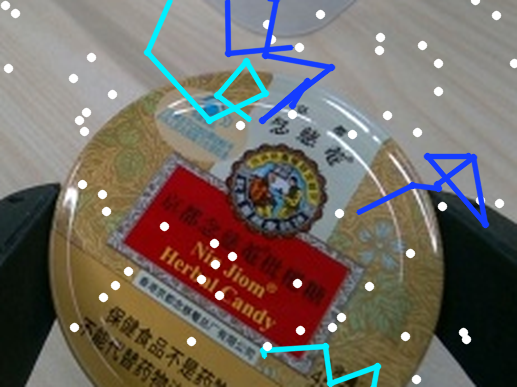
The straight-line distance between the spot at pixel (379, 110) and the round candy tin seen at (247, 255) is 12.8 centimeters.
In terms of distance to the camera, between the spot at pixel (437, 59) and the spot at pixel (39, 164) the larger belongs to the spot at pixel (437, 59).
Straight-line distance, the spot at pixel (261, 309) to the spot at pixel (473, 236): 3.6 centimeters.
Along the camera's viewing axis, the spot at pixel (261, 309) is 7.8 centimeters out.
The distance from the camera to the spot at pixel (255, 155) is 8.3 centimeters.
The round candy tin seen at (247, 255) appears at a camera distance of 8.0 centimeters.
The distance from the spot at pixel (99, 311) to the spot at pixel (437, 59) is 17.6 centimeters.
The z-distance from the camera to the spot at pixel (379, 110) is 19.1 centimeters.
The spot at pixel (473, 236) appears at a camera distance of 8.4 centimeters.
